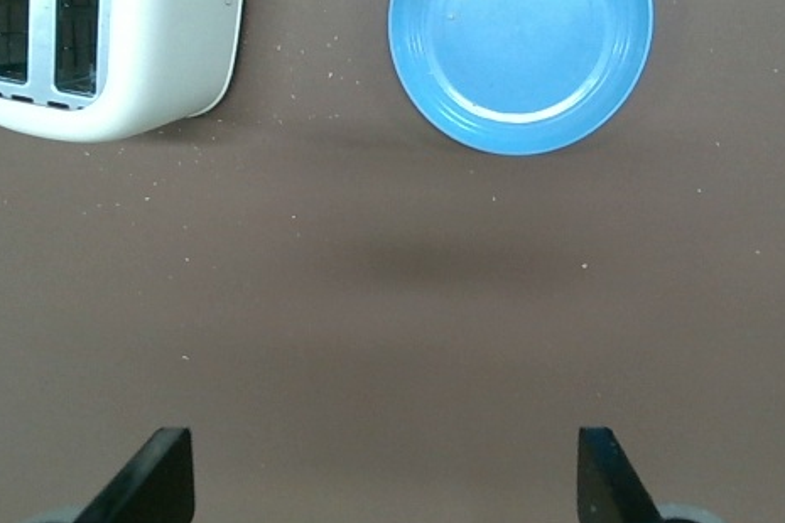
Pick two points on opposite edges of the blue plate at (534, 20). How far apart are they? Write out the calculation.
Real size ≈ 19.7 cm
Opposite edges: (389, 20), (652, 20)
Size in the image = 652 − 389 = 263 px
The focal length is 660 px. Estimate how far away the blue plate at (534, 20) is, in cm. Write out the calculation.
Distance from the camera = focal length × real size ÷ size in the image = 660 × 19.7 ÷ 263 = 49.4 cm
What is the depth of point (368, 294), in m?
0.590
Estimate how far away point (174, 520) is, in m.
0.140
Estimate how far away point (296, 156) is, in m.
0.557
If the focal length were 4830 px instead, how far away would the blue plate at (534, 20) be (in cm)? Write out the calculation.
Distance from the camera = focal length × real size ÷ size in the image = 4830 × 19.7 ÷ 263 = 361.8 cm
